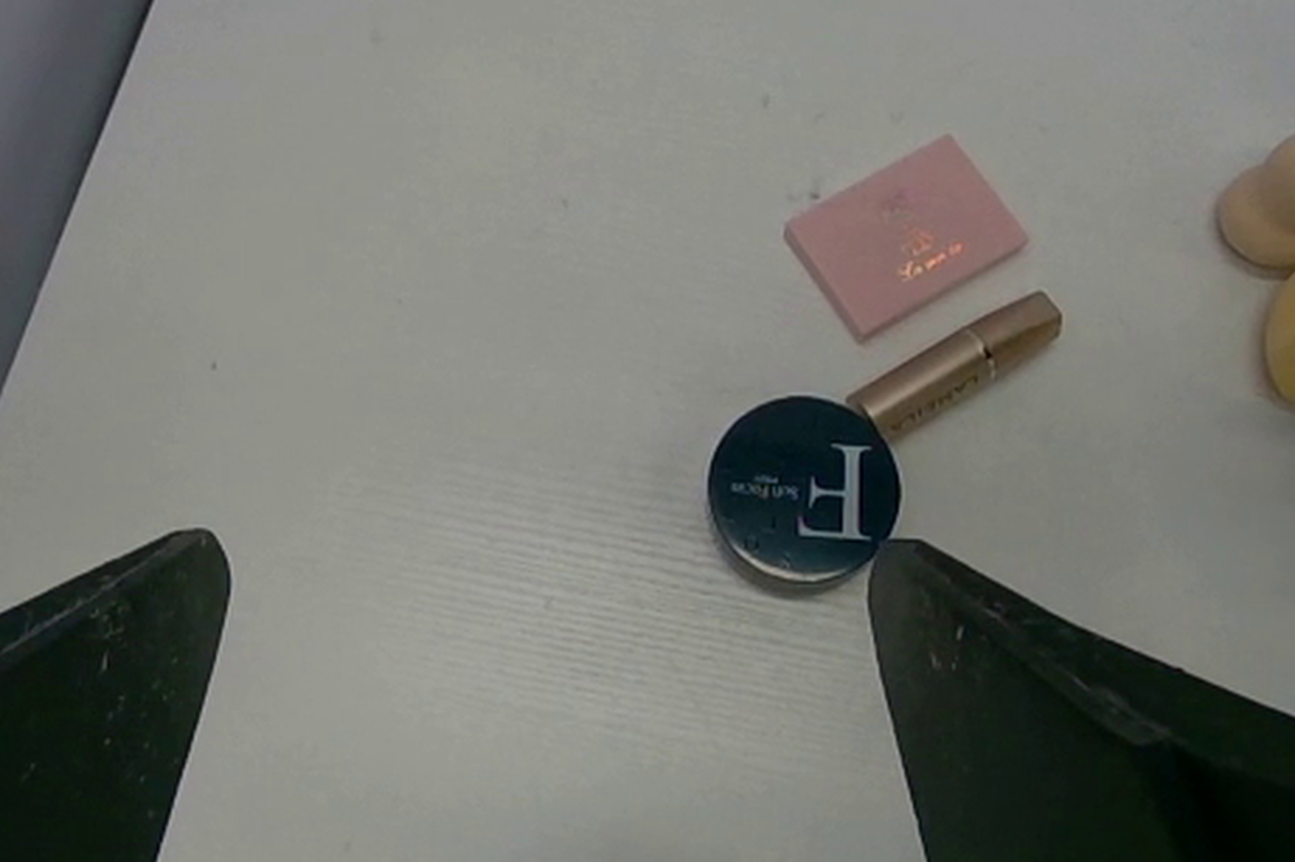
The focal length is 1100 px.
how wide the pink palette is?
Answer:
About 0.052 m across.
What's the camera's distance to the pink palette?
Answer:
It's about 0.403 m away.
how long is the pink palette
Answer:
My estimate is 0.075 m.
